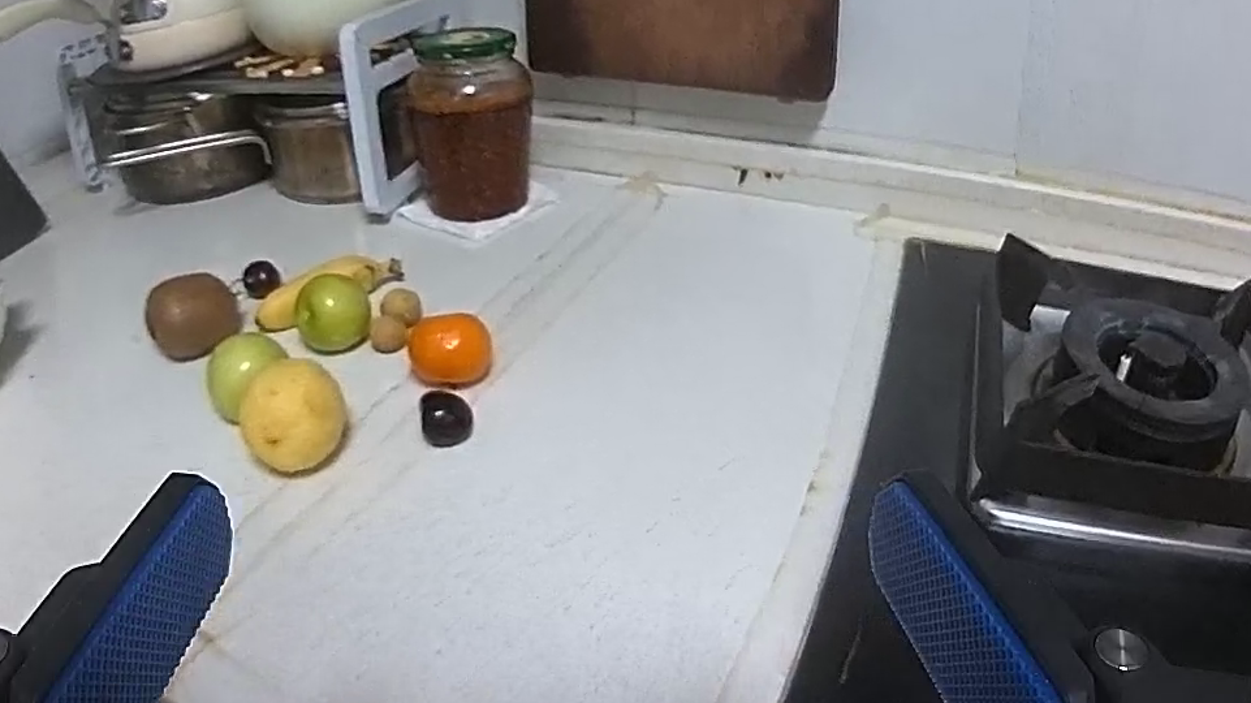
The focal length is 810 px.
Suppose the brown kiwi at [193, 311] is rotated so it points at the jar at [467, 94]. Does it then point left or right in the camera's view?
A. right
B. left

A

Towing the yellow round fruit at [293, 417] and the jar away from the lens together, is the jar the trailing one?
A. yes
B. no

B

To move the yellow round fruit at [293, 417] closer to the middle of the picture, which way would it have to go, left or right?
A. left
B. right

B

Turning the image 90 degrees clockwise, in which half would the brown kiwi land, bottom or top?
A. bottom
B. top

B

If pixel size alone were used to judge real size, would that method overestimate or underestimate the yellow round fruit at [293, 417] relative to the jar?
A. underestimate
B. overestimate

B

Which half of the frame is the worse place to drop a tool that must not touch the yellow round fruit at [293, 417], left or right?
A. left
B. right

A

